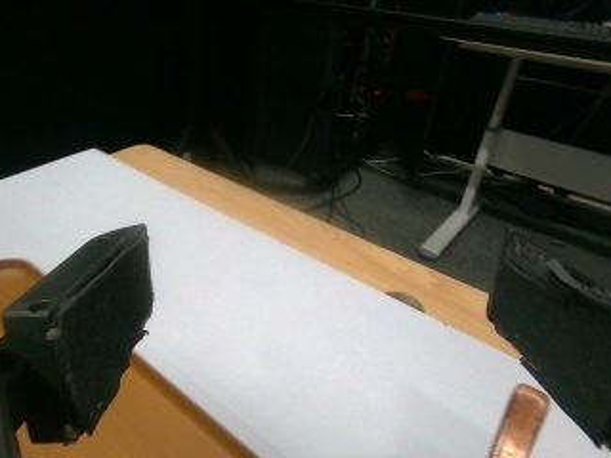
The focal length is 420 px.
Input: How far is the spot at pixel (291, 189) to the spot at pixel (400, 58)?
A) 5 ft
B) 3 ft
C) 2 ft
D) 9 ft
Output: B)
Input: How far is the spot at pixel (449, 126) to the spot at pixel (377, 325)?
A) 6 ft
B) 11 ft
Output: A)
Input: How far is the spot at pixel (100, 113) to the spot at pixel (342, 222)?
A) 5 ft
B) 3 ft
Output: B)
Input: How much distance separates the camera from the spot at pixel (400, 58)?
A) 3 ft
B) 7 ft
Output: B)
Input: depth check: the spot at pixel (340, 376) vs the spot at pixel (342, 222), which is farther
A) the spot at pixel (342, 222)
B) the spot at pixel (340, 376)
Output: A)
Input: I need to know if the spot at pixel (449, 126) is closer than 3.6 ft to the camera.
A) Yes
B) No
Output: B)
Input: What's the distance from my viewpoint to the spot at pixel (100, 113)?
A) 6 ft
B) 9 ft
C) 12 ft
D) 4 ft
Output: D)
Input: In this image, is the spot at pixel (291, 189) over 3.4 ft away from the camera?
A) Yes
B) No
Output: A)
